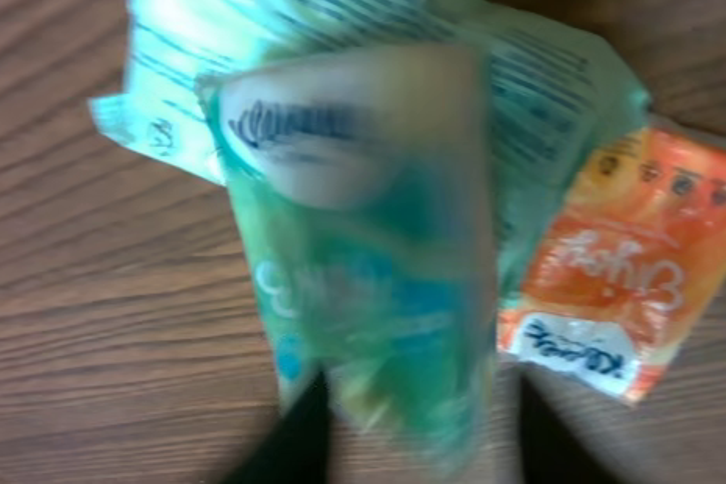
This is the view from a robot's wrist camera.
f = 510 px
Input: Should the orange packet at pixel column 651, row 231 go left or right if it is to be horizontally centred in this photo?
1) left
2) right
Output: 1
Input: Measured from the green packet at pixel column 350, row 130, is the orange packet at pixel column 651, row 231 up or down in the camera frame?
1) up
2) down
Output: 2
Input: The orange packet at pixel column 651, row 231 doesn't move. Which way, right or left, does the green packet at pixel column 350, row 130 need to travel in the image to reach it?
1) right
2) left
Output: 1
Input: Is the green packet at pixel column 350, row 130 thinner than 1 inch across?
1) No
2) Yes
Output: 1
